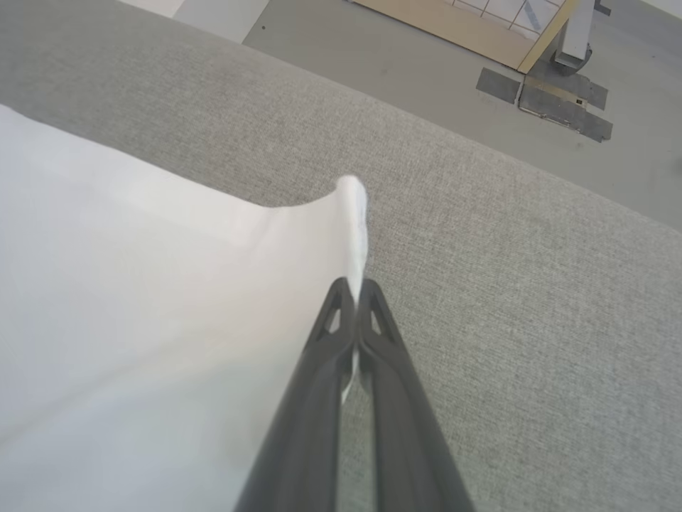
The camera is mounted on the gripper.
What depth does the camera see the wooden-edged structure seen at x=455, y=22 at?
=> Approximately 54.0 cm.
Compute the depth of the point at x=448, y=272 in camera coordinates.
=> Its depth is about 14.4 cm.
camera to the point at x=96, y=80 distance pls
=> 15.8 cm or so.
i need the depth for the point at x=342, y=37
=> Approximately 58.0 cm.
Can you tell how far the point at x=656, y=66 is from the camera?
=> About 59.7 cm from the camera.
Measure how far the point at x=96, y=80 and the wooden-edged structure seen at x=455, y=22 are from each other.
=> Best guess: 55.9 cm.
is the point at x=256, y=75 nearer to camera compared to the point at x=516, y=133
=> Yes
Estimate the distance from the camera to the point at x=451, y=157.
=> I'd say 16.4 cm.
